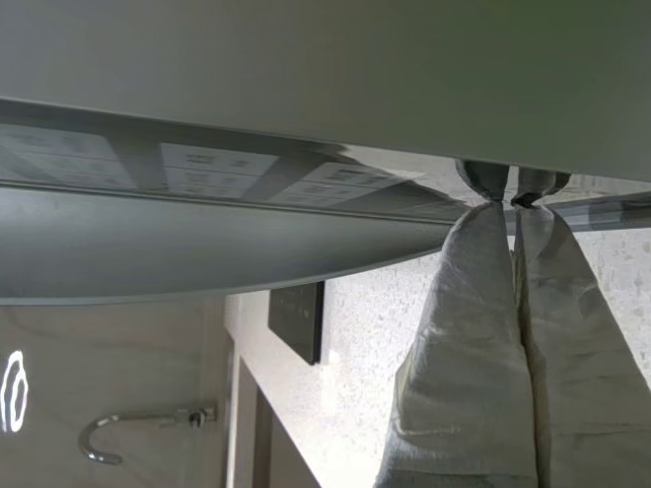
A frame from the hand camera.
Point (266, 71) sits 2.8 in from the camera.
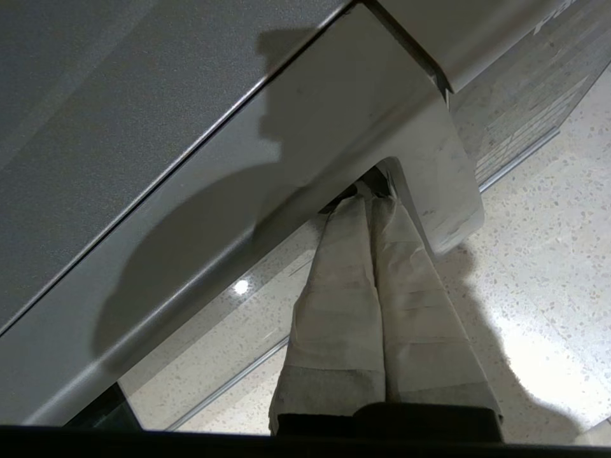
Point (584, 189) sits 11.8 in from the camera.
